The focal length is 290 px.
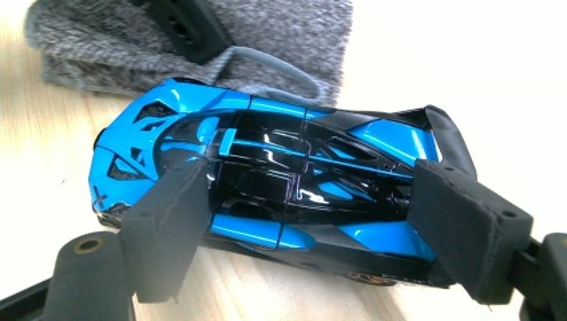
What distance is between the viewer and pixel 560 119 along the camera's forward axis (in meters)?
0.158

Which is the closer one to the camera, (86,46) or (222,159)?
(222,159)

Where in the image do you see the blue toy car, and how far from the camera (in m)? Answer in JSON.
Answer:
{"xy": [268, 181], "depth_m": 0.101}

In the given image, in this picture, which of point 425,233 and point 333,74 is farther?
point 333,74

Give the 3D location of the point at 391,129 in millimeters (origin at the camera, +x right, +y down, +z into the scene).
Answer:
(43, -12, 115)

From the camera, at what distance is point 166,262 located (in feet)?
0.218

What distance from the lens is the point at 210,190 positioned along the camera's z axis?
96 mm

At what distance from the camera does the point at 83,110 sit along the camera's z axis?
15.6 centimetres

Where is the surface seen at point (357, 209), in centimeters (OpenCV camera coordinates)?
(2.6, 1.7, 10.1)

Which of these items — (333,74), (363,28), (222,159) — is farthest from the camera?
(363,28)

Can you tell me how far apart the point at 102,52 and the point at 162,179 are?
0.309ft

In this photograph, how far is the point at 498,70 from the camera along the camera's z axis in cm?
17.5

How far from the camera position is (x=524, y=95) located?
166mm

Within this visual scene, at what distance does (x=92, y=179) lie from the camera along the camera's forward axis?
0.113 metres

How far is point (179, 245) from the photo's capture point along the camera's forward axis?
7.3 cm

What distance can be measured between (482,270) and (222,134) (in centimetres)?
8.7

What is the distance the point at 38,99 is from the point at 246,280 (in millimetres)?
152

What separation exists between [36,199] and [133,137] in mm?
59
